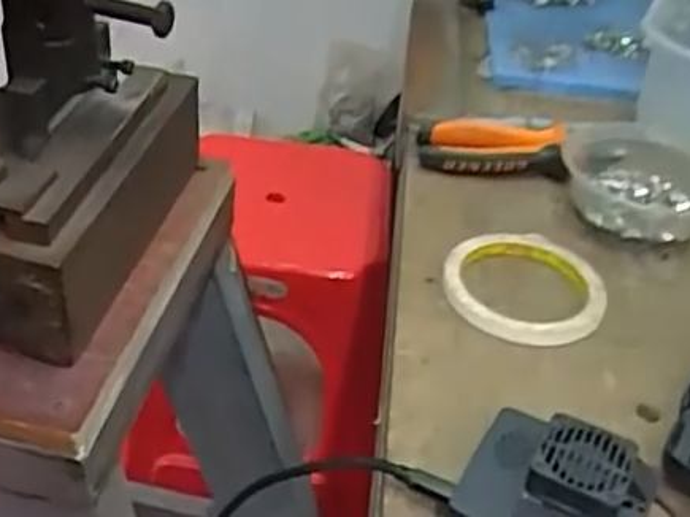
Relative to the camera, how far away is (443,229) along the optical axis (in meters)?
0.583

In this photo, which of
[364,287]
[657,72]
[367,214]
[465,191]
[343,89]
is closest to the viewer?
[465,191]

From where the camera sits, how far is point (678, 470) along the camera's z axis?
0.436m

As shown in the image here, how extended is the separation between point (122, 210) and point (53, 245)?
84 millimetres

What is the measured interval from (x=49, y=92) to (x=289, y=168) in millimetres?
592

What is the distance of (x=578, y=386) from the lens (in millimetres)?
491

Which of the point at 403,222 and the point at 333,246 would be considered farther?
the point at 333,246

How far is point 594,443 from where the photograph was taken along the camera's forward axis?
1.316ft

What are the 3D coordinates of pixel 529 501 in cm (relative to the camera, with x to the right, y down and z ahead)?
(8.0, 10.6, 39.0)

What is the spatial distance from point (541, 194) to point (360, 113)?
103.9 centimetres

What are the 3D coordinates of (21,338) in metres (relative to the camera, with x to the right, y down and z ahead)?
(-0.187, 0.046, 0.511)

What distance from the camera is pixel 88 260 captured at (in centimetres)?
55.3

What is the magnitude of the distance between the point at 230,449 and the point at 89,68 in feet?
1.678

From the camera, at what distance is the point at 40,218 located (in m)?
0.471

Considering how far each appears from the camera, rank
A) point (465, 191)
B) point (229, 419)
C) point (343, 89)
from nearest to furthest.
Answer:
1. point (465, 191)
2. point (229, 419)
3. point (343, 89)

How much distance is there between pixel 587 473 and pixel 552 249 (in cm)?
20.9

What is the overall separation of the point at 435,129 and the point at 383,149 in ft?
3.123

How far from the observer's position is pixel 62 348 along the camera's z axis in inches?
20.08

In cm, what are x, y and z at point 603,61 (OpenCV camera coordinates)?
(23.4, -17.9, 81.6)

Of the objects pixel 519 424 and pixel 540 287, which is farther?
pixel 540 287

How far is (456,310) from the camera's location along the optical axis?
1.737 feet

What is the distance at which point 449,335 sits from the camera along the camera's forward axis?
512mm

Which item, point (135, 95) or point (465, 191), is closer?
point (135, 95)
